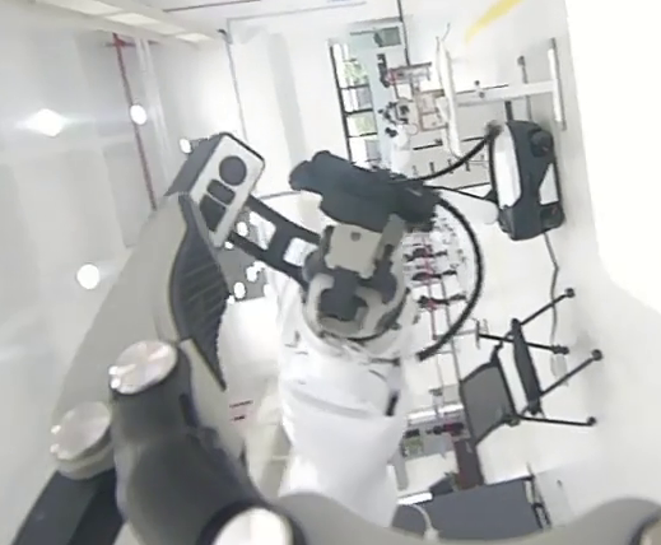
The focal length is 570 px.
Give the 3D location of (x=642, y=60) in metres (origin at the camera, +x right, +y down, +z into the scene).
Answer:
(0.292, -0.198, 0.457)

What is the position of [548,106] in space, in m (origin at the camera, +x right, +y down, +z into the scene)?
(1.189, -0.911, 2.838)

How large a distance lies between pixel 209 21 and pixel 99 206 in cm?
272.0

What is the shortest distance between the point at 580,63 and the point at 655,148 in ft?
0.669

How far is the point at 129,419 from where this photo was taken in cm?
9.1

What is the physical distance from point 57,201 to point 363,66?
149.67 inches

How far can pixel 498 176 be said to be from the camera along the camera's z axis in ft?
10.415

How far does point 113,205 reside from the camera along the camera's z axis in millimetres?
8035

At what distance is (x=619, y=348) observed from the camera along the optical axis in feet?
8.392

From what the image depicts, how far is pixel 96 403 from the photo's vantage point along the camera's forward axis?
9.9 cm

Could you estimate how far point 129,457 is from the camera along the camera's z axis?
8.7 centimetres

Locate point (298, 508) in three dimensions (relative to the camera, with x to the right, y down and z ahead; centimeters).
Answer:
(-0.2, 2.5, 7.2)

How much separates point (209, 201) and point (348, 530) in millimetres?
293

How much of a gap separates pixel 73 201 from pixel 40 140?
0.767m

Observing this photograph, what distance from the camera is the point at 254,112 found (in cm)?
799.0

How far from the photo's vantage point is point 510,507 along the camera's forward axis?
16.208 ft

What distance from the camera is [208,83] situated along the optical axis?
26.645 ft
